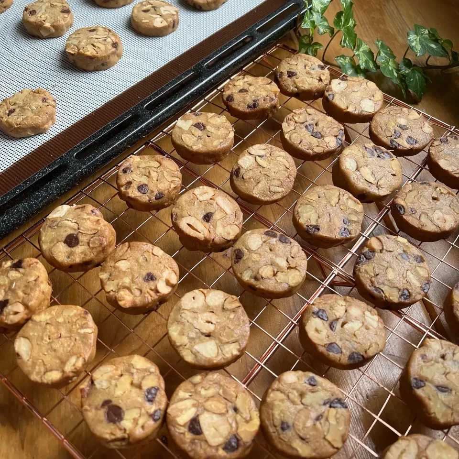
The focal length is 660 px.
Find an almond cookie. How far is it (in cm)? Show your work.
Position in the image: (125, 401)
Edges: (109, 447), (140, 355)
Size in pixels = sqrt((140 - 109)^2 + (447 - 355)^2) = 97 px
Real size: about 4.9 cm
Depth = focal length * real size / size in pixels = 660 * 4.9 / 97 = 33.3 cm
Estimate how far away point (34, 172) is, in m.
0.416
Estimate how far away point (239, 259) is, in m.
0.387
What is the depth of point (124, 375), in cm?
34.3
